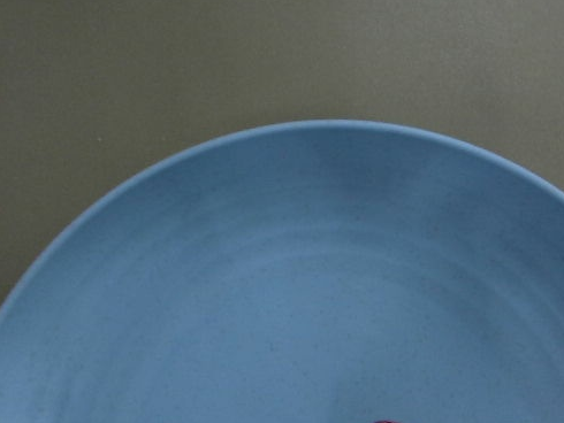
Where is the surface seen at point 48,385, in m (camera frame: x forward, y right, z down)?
(0.175, -0.074, 0.055)

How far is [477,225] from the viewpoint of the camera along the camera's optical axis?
0.172 meters

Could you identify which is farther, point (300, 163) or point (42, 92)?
point (42, 92)

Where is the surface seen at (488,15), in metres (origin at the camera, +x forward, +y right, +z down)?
(0.188, 0.076, -0.072)

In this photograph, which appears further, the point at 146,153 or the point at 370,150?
the point at 146,153

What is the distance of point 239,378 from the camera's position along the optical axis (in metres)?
0.181

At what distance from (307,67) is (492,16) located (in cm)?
7.0

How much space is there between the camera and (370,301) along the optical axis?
180 mm

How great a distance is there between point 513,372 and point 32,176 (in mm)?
183

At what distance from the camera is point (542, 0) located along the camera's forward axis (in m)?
0.187

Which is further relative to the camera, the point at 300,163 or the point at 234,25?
the point at 234,25

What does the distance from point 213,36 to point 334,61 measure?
1.85 inches

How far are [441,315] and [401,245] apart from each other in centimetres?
2.7

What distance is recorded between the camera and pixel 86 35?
206 mm

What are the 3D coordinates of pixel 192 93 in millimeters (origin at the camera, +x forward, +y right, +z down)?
(198, -33, -44)

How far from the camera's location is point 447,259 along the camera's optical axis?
177 mm

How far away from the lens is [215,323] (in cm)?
18.4

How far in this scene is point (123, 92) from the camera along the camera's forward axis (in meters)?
0.201

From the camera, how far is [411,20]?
192 millimetres

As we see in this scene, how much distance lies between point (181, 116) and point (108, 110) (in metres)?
0.028

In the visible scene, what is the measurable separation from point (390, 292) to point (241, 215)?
57mm
